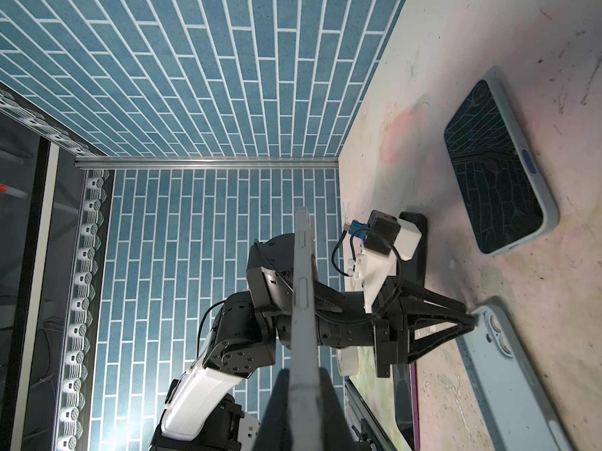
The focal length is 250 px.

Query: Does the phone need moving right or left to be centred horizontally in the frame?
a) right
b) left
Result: b
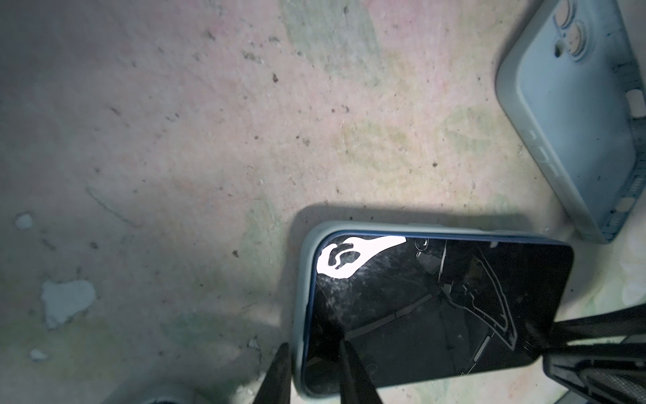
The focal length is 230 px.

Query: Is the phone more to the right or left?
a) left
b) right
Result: b
